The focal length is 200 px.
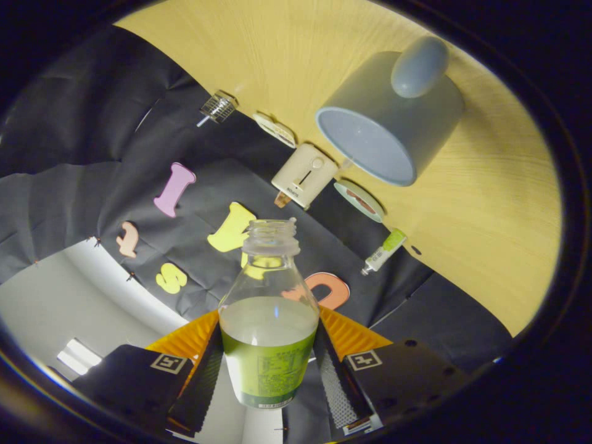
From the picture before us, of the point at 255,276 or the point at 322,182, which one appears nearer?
the point at 255,276

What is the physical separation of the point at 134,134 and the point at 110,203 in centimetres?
55.5

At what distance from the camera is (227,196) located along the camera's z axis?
831 millimetres

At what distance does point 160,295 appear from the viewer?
3.334 feet

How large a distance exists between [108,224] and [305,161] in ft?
4.499

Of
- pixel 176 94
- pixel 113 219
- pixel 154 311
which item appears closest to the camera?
pixel 176 94

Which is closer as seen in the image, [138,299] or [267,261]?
[267,261]

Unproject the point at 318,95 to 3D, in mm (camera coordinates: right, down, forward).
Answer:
(45, -232, 254)

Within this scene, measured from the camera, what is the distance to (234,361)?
93mm

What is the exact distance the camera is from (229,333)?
0.094 metres

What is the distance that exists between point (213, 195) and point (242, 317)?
83.5cm

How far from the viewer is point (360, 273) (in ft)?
2.863

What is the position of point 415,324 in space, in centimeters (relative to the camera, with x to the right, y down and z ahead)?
(58.3, 52.7, 67.0)

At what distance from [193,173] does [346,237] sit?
76.0 centimetres

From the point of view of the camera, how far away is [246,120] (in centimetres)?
71.8

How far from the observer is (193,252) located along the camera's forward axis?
90.1 centimetres

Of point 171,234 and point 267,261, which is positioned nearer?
point 267,261

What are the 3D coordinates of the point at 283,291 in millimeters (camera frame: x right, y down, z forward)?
(-6, 45, 105)

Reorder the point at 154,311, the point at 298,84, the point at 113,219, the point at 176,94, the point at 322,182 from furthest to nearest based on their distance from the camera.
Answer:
the point at 154,311, the point at 113,219, the point at 176,94, the point at 322,182, the point at 298,84

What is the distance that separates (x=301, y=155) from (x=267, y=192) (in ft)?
1.210

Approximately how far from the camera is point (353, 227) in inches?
32.24

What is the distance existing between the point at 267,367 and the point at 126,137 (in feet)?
3.989

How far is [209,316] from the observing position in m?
0.111
